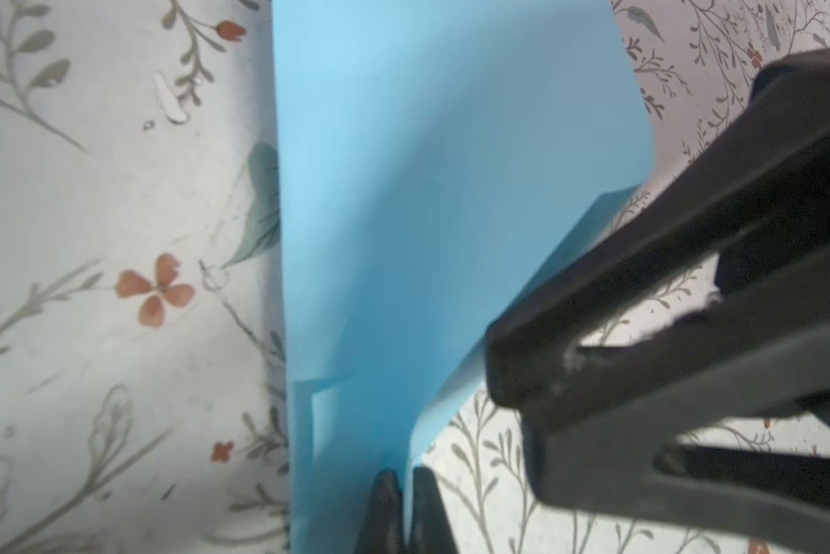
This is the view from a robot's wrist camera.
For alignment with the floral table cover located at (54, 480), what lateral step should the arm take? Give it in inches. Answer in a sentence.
Compared with the fingertips, the floral table cover located at (54, 480) sits off to the side by 2.3 inches to the left.
